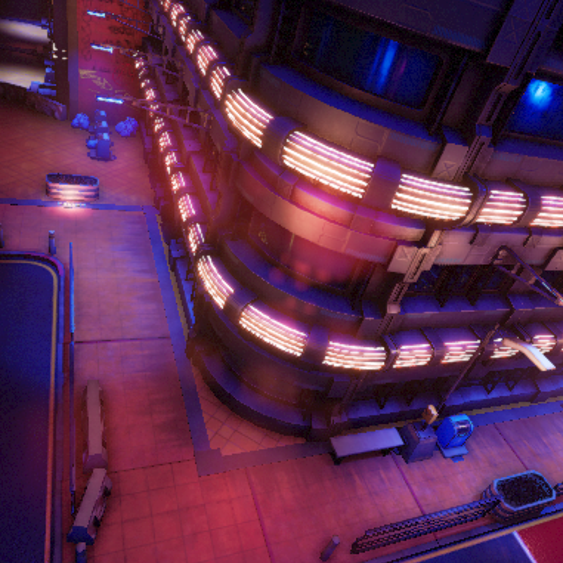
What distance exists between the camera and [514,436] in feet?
57.5

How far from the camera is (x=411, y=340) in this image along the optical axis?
12931 millimetres

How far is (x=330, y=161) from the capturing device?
9316 millimetres

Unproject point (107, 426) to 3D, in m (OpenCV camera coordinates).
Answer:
(-5.09, 4.26, 13.91)

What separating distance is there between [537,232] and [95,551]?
534 inches

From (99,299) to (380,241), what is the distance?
11.7 metres

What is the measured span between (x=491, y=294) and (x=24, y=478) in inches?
556

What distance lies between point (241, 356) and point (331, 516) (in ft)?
17.2

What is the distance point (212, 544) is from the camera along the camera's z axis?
39.3ft

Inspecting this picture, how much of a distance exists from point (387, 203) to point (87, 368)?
1116cm

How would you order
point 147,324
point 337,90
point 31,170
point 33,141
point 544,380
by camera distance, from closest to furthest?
point 337,90, point 147,324, point 544,380, point 31,170, point 33,141

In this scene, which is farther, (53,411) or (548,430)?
(548,430)

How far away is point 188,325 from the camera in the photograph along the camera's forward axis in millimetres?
17858

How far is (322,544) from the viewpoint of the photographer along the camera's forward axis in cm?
1262

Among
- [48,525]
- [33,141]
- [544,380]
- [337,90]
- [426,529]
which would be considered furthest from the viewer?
[33,141]

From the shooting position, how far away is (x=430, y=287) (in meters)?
13.5

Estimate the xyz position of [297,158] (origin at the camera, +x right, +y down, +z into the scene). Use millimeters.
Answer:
(345, -2471, 9645)

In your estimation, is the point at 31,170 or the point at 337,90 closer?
the point at 337,90

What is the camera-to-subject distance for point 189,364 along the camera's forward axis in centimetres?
1650

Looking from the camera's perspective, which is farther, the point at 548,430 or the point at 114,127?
the point at 114,127

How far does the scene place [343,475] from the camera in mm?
14472

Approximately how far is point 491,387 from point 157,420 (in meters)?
12.3

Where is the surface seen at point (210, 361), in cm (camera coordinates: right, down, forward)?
(-236, 270, 1591)
